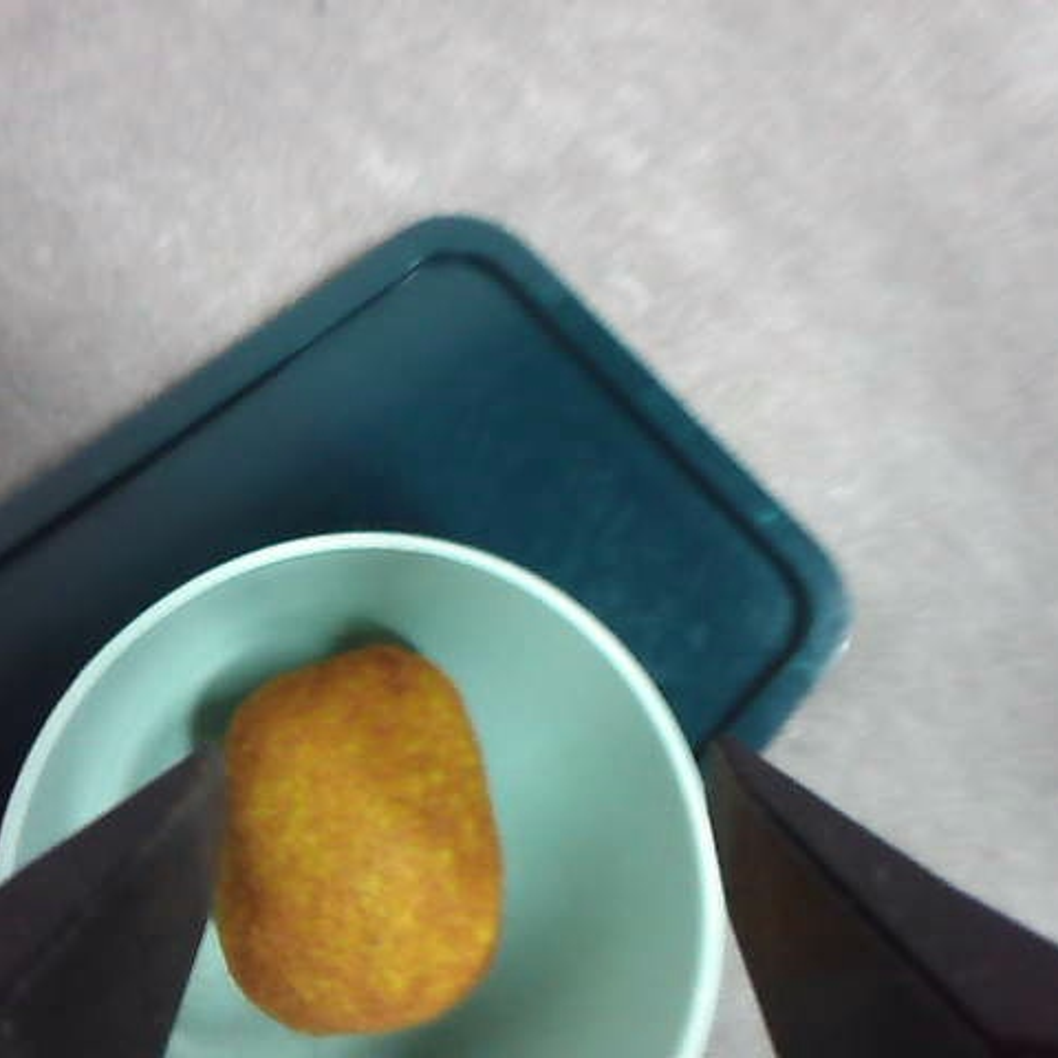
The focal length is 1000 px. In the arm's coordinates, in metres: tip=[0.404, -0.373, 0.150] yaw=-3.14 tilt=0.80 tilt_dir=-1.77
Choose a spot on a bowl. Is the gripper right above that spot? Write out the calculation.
Bowl: at (613, 898)
Spot straight below the gripper: (408, 837)
Gap right in the image ~ 0.043 m
Gap up in the image ~ -0.009 m
Image right, in the arm's axes = (cos(yaw), sin(yaw)) = (cos(-3.14), sin(-3.14)) = (-1.000, -0.002)
Image up, in the arm's axes = (-sin(yaw), cos(yaw)) = (0.002, -1.000)
Move = gap right * image right + gap up * image up = 0.043 * (-1.000, -0.002) + (-0.009) * (0.002, -1.000) = (-0.043, 0.009) m
Target = tip + move = (0.404, -0.373) + (-0.043, 0.009) = (0.361, -0.364) m
Distance to move = sqrt((-0.043)**2 + 0.009**2) = 0.044 m
Lined up (within 0.02 m)? 0.044 >= 0.02, so no
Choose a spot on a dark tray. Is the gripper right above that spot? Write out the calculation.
Dark tray: at (441, 395)
Spot straight below the gripper: (408, 837)
Gap right in the image ~ 0.012 m
Gap up in the image ~ 0.118 m
Image right, in the arm's axes = (cos(yaw), sin(yaw)) = (cos(-3.14), sin(-3.14)) = (-1.000, -0.002)
Image up, in the arm's axes = (-sin(yaw), cos(yaw)) = (0.002, -1.000)
Move = gap right * image right + gap up * image up = 0.012 * (-1.000, -0.002) + 0.118 * (0.002, -1.000) = (-0.012, -0.118) m
Target = tip + move = (0.404, -0.373) + (-0.012, -0.118) = (0.392, -0.491) m
Distance to move = sqrt((-0.012)**2 + (-0.118)**2) = 0.119 m
Lined up (within 0.02 m)? 0.119 >= 0.02, so no
